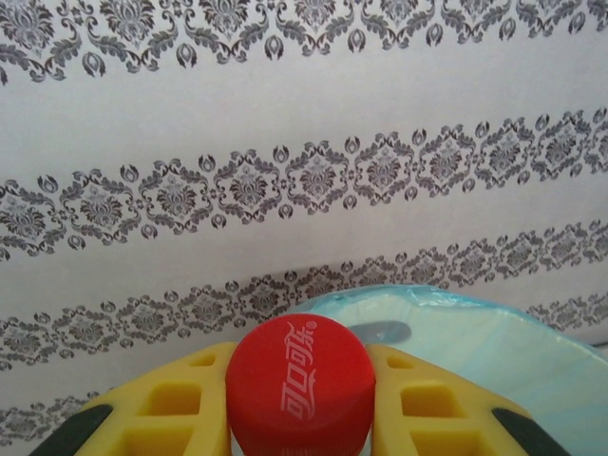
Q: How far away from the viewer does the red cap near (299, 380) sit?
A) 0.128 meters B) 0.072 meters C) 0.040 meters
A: B
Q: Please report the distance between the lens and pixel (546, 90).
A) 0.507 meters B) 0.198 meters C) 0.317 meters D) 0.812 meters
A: C
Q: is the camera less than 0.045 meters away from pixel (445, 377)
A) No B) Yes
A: A
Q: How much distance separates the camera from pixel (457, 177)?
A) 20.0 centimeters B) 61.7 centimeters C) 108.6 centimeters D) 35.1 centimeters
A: D
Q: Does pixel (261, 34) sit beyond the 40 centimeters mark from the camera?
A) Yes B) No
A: B
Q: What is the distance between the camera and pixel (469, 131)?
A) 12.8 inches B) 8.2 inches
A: A
